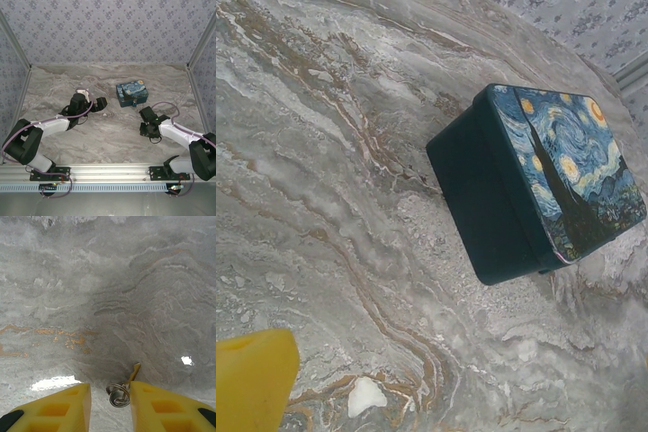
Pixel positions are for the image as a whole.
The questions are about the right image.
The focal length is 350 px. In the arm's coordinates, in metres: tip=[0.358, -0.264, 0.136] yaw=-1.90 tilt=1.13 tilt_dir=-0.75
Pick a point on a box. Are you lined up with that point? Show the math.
Box: pixel (535, 180)
Where the gripper would land if it went straight down: (315, 381)
Gap right in the image ≈ 0.086 m
Gap up in the image ≈ 0.116 m
Image right, in the arm's axes = (cos(yaw), sin(yaw)) = (cos(-1.90), sin(-1.90)) = (-0.323, -0.946)
Image up, in the arm's axes = (-sin(yaw), cos(yaw)) = (0.946, -0.323)
Move = gap right × image right + gap up × image up = 0.086 × (-0.323, -0.946) + 0.116 × (0.946, -0.323) = (0.082, -0.119) m
Target = tip + move = (0.358, -0.264) + (0.082, -0.119) = (0.440, -0.383) m
Distance to move = √(0.082² + (-0.119)²) = 0.145 m
Lined up (within 0.02 m)? 0.145 ≥ 0.02, so no
